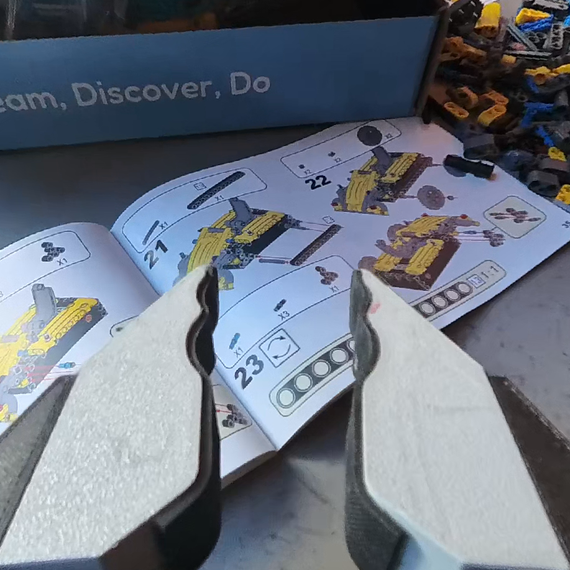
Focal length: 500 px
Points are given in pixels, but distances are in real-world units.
| est. distance the point at x=396, y=388 to the point at x=325, y=422 | 9.5 cm |
| camera range to the point at x=329, y=15 | 33.4 cm |
| the point at x=289, y=350 to the point at x=411, y=447 straight line | 10.3 cm |
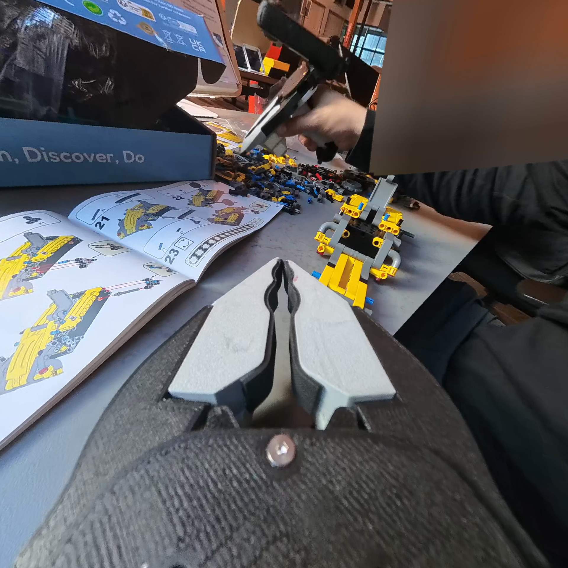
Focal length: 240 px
| est. distance the point at x=343, y=110 to the point at x=275, y=64 | 247.6 cm |
| camera range to the point at x=199, y=45 | 21.9 cm |
| the point at x=276, y=26 to the point at x=13, y=240 straight line | 35.9 cm |
